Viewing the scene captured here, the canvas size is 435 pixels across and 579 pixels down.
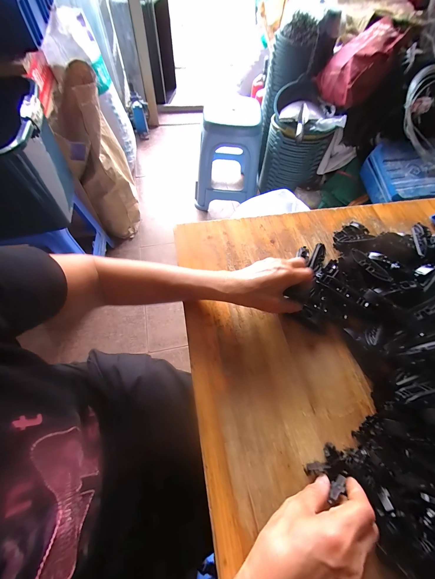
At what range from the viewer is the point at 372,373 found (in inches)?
12.28

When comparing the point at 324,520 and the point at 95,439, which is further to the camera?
the point at 95,439

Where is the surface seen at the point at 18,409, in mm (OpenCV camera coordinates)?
(-165, 99, 190)

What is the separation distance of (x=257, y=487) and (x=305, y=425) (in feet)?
0.291

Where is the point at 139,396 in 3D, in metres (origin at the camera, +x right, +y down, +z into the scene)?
(-0.121, 0.167, 0.356)

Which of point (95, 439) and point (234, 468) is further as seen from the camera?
point (95, 439)

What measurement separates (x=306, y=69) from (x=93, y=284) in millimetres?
1397

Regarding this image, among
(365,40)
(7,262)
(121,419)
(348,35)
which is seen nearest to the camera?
(7,262)

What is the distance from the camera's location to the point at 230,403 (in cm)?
28.7

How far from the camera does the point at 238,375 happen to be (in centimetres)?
30.5

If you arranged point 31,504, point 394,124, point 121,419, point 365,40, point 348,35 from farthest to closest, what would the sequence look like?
point 348,35, point 394,124, point 365,40, point 121,419, point 31,504

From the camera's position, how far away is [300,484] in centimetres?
25.3

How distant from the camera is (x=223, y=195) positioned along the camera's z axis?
4.732 ft

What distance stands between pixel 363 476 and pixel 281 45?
1541mm

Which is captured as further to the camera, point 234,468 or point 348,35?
point 348,35

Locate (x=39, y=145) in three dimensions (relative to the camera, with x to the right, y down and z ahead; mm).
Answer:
(-555, -449, 712)

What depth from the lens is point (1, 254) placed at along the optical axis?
8.68 inches

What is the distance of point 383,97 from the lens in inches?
39.60

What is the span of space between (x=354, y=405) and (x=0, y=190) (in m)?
1.025

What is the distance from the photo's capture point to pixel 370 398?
30.1cm

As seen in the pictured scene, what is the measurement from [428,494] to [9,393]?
0.407 m

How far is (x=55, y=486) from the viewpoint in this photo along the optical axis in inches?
7.73

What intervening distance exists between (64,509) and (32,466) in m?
0.049
